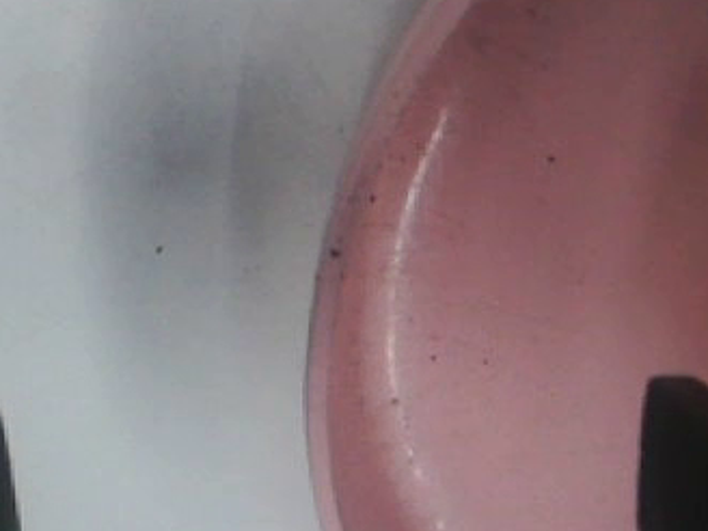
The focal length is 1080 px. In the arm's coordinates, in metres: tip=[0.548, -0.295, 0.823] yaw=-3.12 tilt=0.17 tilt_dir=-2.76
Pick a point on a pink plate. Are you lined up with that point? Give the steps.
Pink plate: pixel (598, 109)
Spot straight below the gripper: (251, 284)
Offset right in the picture: about 0.051 m
Offset up in the picture: about 0.030 m
Picture right, in the arm's axes = (cos(yaw), sin(yaw)) = (cos(-3.12), sin(-3.12)) = (-1.000, -0.022)
Picture up, in the arm's axes = (-sin(yaw), cos(yaw)) = (0.022, -1.000)
Move = offset right * picture right + offset up * picture up = 0.051 * (-1.000, -0.022) + 0.030 * (0.022, -1.000) = (-0.050, -0.031) m
Target = tip + move = (0.548, -0.295) + (-0.050, -0.031) = (0.498, -0.326) m
Distance to move = sqrt((-0.050)^2 + (-0.031)^2) = 0.059 m
Lined up (within 0.02 m)? 0.059 >= 0.02, so no
